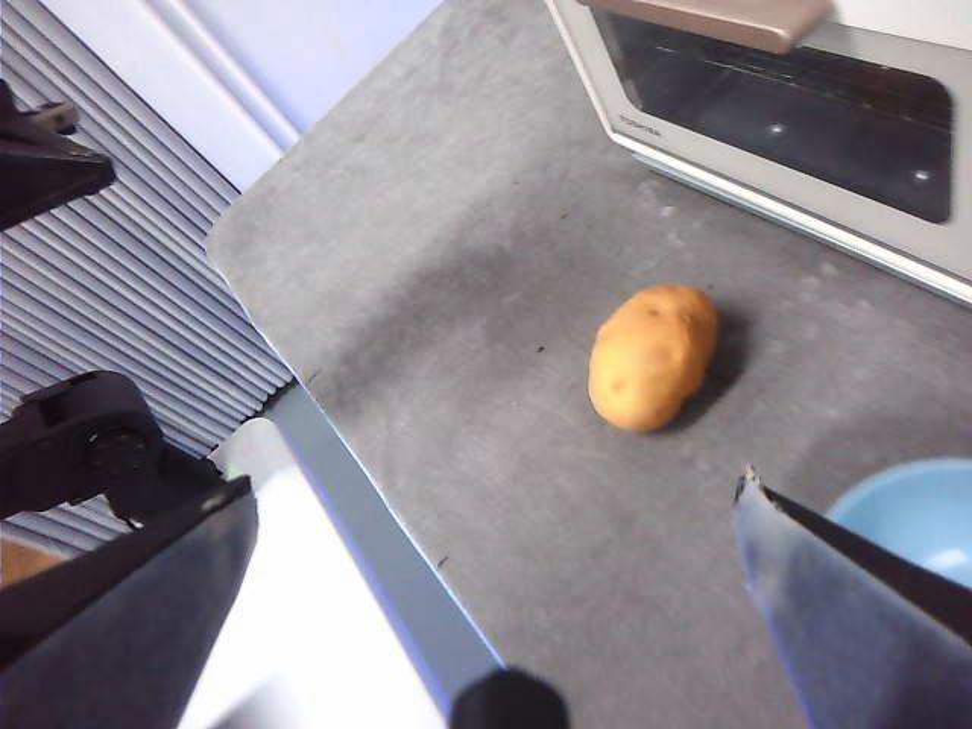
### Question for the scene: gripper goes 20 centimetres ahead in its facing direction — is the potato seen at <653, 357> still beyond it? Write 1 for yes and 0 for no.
1

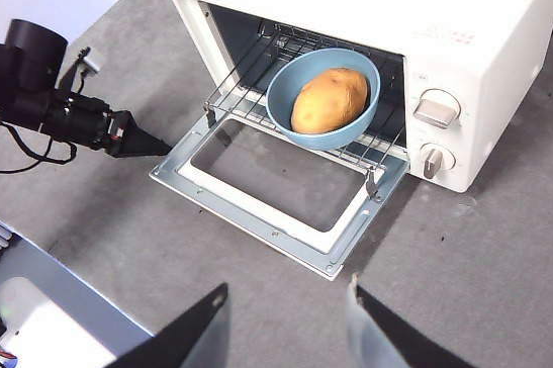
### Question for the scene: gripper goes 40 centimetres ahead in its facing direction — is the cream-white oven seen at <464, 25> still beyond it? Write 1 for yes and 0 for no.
0

